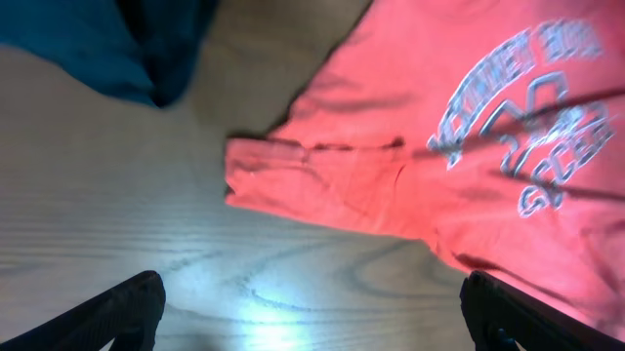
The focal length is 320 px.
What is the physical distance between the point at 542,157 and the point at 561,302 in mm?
202

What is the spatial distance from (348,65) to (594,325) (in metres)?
0.500

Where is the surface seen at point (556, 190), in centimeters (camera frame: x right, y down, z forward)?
(31.4, 1.9, 40.8)

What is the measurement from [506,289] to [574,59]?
468 millimetres

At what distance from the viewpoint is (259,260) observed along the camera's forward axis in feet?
1.021

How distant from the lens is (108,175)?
0.890 ft

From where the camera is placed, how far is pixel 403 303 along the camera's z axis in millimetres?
359

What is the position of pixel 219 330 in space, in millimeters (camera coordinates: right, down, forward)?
(-92, 149, 305)

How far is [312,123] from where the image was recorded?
1.035ft

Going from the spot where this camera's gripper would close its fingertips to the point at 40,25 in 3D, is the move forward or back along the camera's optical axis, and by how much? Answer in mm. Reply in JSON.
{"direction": "forward", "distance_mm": 90}

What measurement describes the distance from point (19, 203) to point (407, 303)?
0.383m

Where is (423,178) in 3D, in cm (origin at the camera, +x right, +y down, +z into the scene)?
(12.1, 0.3, 35.2)

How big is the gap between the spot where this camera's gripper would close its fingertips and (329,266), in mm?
245

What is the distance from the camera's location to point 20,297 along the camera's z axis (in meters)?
0.259

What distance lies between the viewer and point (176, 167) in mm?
286

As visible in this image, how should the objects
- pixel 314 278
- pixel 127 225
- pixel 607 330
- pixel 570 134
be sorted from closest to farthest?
pixel 127 225
pixel 314 278
pixel 570 134
pixel 607 330

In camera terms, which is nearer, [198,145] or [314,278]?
[198,145]

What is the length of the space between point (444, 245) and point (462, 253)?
1.08 inches

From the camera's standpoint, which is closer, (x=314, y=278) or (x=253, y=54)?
(x=253, y=54)

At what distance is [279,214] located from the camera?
0.313 m

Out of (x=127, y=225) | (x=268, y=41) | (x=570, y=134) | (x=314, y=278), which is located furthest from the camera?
(x=570, y=134)

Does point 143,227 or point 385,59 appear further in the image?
point 385,59

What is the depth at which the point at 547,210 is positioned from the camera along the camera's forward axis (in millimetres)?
405

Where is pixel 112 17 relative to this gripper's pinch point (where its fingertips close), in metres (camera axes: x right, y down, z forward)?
(-0.121, -0.130, 0.094)

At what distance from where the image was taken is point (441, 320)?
14.76 inches

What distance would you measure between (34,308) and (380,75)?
1.243 feet

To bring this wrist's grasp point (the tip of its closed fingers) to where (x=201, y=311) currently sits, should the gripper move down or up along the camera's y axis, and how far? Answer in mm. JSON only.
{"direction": "down", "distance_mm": 95}
